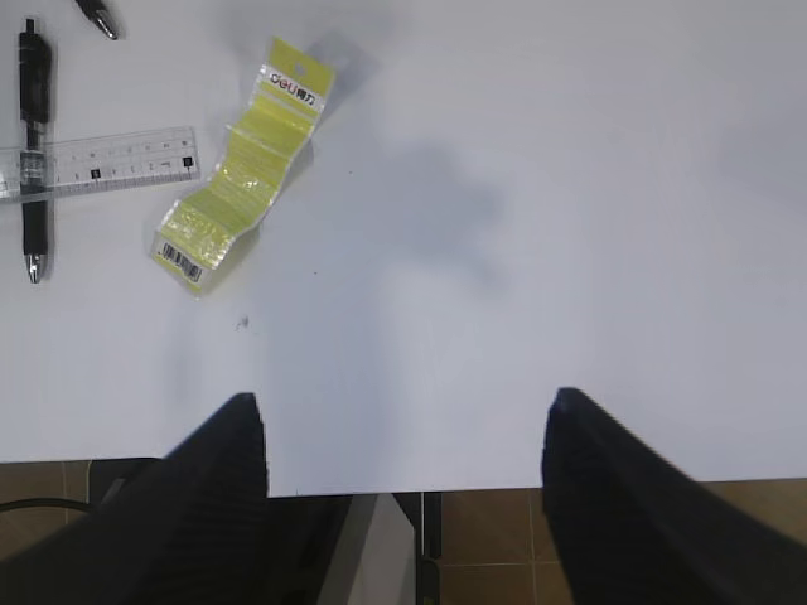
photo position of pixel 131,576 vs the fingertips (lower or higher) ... lower
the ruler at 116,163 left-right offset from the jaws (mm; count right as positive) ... -154
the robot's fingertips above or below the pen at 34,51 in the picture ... below
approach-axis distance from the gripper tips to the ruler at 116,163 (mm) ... 250
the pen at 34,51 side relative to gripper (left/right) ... left
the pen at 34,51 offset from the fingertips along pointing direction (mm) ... 272
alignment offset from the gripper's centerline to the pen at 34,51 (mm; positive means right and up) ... [-197, 45]
